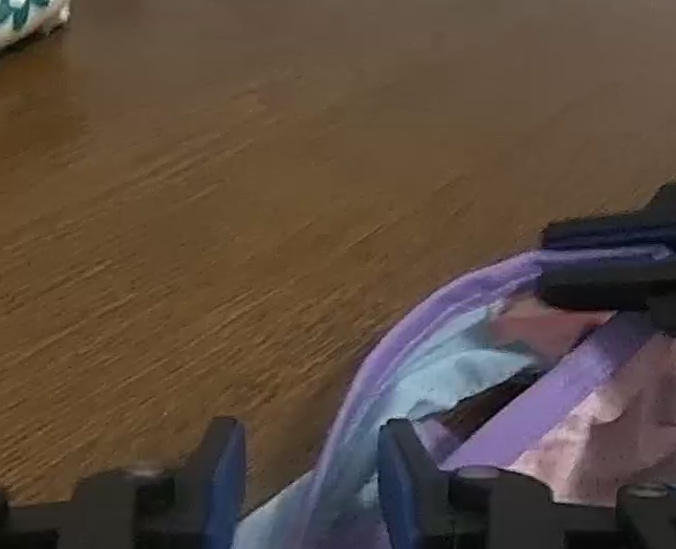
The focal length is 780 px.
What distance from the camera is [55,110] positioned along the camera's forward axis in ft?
1.002

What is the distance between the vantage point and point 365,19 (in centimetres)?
39.1

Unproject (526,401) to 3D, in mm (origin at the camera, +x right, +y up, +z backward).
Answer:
(41, -28, -167)

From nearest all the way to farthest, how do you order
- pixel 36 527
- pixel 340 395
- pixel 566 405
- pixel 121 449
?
pixel 36 527, pixel 566 405, pixel 121 449, pixel 340 395

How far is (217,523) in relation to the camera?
0.332 ft

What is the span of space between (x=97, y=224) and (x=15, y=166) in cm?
5.2

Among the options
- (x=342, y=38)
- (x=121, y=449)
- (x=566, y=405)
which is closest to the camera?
(x=566, y=405)

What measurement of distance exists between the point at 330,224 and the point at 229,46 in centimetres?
14.0

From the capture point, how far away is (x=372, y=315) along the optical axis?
235 mm

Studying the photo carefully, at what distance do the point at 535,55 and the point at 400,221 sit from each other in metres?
0.165

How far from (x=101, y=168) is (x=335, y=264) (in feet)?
0.321

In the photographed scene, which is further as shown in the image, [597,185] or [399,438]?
[597,185]

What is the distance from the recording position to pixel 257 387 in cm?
21.1

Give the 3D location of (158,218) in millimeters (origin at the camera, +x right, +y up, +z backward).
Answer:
(-60, 19, -259)

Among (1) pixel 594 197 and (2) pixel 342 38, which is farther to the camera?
(2) pixel 342 38

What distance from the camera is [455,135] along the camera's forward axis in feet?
1.032

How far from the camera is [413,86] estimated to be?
0.342 meters

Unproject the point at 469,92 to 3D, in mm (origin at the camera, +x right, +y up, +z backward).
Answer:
(59, 81, -342)

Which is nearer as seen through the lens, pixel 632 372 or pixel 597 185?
pixel 632 372

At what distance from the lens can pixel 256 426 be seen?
0.660ft

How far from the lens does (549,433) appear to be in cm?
16.4

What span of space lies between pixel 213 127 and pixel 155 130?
0.91 inches

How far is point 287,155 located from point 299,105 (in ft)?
0.128
